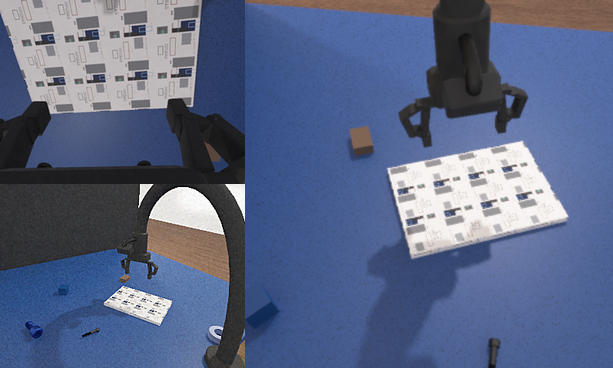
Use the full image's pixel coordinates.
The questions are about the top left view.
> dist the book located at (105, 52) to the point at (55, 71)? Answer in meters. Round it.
About 0.07 meters
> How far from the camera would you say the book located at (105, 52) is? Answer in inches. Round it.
About 8 inches
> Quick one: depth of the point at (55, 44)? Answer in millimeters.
About 203 millimeters
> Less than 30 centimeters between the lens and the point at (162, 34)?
Yes
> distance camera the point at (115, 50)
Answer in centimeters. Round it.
About 20 centimeters
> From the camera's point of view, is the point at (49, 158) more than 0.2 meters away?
Yes
